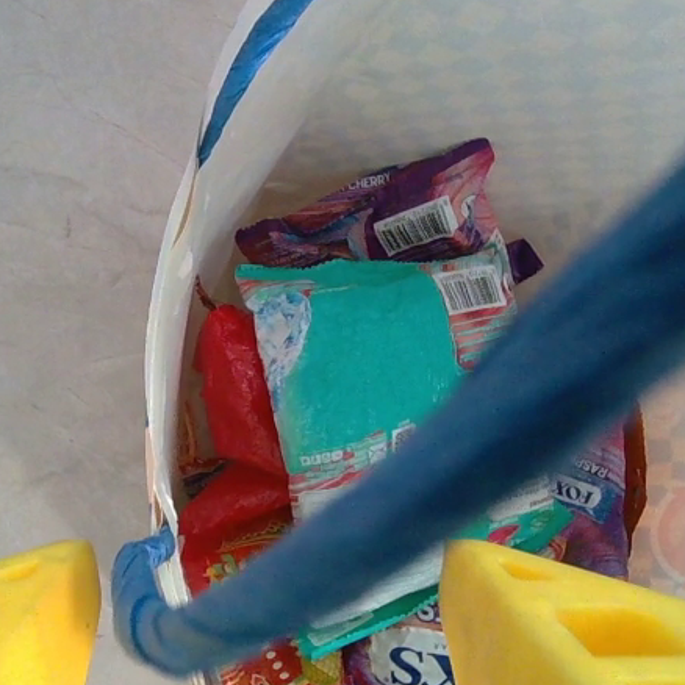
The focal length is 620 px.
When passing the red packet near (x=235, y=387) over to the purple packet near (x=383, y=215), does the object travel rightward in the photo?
yes
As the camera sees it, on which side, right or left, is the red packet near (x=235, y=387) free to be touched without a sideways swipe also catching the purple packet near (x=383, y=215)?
left
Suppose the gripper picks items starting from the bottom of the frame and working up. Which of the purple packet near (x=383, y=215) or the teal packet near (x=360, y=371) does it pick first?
the teal packet
